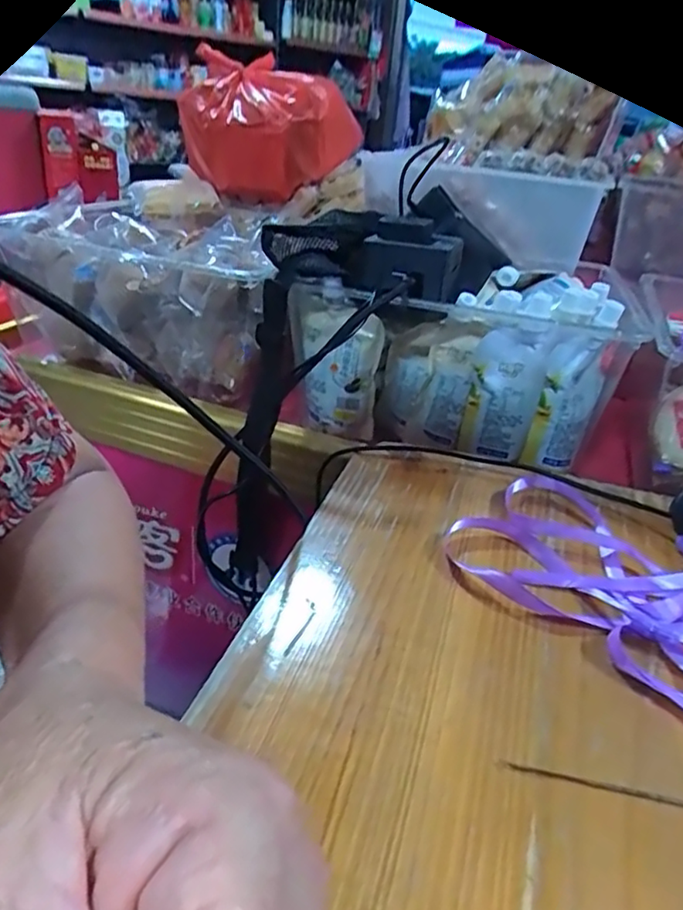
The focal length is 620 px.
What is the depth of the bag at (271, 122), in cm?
79.1
